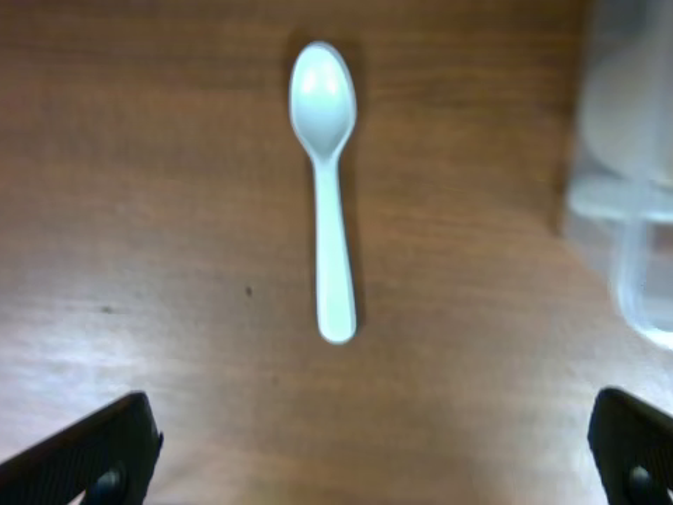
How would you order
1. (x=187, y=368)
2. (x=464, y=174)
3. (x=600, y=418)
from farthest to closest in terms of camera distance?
(x=187, y=368) > (x=464, y=174) > (x=600, y=418)

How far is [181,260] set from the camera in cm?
27.8

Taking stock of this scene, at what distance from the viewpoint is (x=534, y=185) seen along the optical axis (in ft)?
0.77

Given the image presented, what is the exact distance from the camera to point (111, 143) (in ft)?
0.88

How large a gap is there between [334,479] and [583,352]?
177 mm

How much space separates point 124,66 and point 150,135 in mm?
38

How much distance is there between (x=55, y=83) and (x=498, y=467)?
34.5cm

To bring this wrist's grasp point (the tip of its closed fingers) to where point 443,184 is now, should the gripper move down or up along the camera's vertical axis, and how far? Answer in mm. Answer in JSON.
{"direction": "up", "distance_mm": 71}

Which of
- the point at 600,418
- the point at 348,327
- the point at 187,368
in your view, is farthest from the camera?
the point at 187,368

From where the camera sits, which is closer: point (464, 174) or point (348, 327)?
point (464, 174)

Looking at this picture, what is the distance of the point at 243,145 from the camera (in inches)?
10.07

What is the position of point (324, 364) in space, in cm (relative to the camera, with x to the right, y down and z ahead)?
(-0.7, 6.8, 27.9)

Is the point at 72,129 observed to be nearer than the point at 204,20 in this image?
No

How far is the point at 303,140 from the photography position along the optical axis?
241 mm

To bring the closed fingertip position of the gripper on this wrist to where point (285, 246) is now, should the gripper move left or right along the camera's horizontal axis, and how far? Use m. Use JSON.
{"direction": "left", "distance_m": 0.037}

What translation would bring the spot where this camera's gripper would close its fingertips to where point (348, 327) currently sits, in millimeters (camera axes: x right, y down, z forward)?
(-1, 10, 173)

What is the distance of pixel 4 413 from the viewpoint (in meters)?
0.32

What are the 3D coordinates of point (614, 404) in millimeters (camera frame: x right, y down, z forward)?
(53, 29, 82)

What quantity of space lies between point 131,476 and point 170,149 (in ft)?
0.68

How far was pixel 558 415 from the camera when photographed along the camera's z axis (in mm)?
264

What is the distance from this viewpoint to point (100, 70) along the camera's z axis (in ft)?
0.85

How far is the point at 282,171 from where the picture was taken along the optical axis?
255 millimetres

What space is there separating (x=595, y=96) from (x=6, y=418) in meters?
0.41

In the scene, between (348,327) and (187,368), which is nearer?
(348,327)

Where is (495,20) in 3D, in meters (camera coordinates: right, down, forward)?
(0.080, -0.116, 0.221)

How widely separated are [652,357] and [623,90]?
15.1cm

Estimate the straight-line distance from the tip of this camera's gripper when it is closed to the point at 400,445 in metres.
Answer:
0.21
